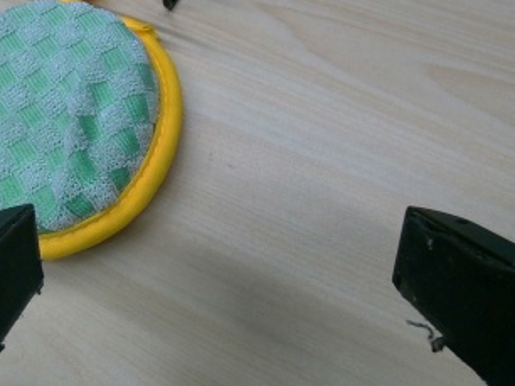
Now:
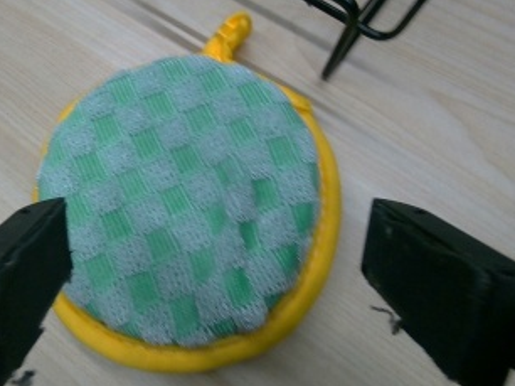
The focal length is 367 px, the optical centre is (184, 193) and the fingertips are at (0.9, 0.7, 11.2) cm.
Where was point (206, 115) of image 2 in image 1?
[51, 44]
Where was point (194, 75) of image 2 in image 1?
[39, 14]
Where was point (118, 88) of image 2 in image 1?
out of view
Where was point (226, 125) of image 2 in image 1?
[68, 48]
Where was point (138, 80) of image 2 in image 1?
out of view
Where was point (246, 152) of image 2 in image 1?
[84, 65]
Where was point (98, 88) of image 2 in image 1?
out of view
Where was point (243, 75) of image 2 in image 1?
[80, 7]
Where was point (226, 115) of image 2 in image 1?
[67, 40]
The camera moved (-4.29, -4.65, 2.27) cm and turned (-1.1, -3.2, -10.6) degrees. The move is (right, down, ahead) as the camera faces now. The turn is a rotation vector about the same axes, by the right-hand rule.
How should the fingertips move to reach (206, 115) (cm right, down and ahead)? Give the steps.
In image 1: (51, 44)
Lens distortion: small
Without the rotation = (51, 44) rotated by (1.1, 3.2, 10.6) degrees = (102, 18)
Parallax in x = 102 - 206 = -104 px
Pixels from centre = 102 - 184 = -82 px
Depth = (focal length * move right - pixels from centre * move ahead) / parallax = (367 * (-4.29) - (-82) * 2.27) / (-104) = (-1574.43 - (-186.14)) / (-104) = -1388.29 / (-104) = 13.3 cm
Right of the camera = (x - centre x) * depth / focal length = (206 - 184) * 13.3 / 367 = 0.8 cm
Down from the camera = (y - centre y) * depth / focal length = (115 - 193) * 13.3 / 367 = -2.8 cm
Offset = (right, down, depth) - fingertips = (0.8, -2.8, 13.3) - (0.9, 0.7, 11.2) = (-0.1, -3.5, 2.1) cm
Between the fingers? no
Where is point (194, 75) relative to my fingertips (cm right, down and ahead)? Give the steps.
In image 1: (39, 14)
Lens distortion: small
Without the rotation = (39, 14) rotated by (1.1, 3.2, 10.6) degrees = (96, -13)
Parallax in x = 96 - 194 = -98 px
Pixels from centre = 96 - 184 = -88 px
Depth = (focal length * move right - pixels from centre * move ahead) / parallax = (367 * (-4.29) - (-88) * 2.27) / (-98) = (-1574.43 - (-199.76)) / (-98) = -1374.67 / (-98) = 14.0 cm
Right of the camera = (x - centre x) * depth / focal length = (194 - 184) * 14.0 / 367 = 0.4 cm
Down from the camera = (y - centre y) * depth / focal length = (75 - 193) * 14.0 / 367 = -4.5 cm
Offset = (right, down, depth) - fingertips = (0.4, -4.5, 14.0) - (0.9, 0.7, 11.2) = (-0.5, -5.2, 2.8) cm
Between the fingers? no
